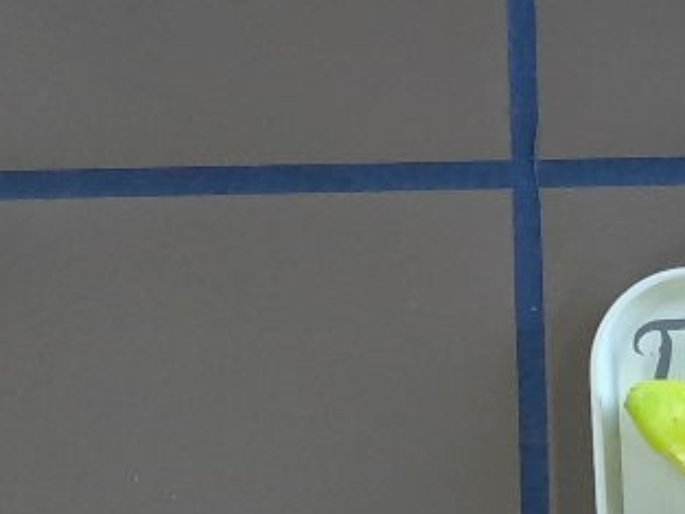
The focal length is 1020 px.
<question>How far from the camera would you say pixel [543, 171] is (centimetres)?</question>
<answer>35.1 centimetres</answer>
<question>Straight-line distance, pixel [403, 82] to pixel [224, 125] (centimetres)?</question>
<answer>6.3 centimetres</answer>
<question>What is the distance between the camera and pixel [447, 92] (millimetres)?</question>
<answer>354 millimetres</answer>
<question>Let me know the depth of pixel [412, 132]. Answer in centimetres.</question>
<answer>35.5 centimetres</answer>
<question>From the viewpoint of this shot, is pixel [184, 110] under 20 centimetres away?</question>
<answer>nope</answer>
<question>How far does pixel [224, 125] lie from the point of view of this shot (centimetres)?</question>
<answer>36.0 centimetres</answer>
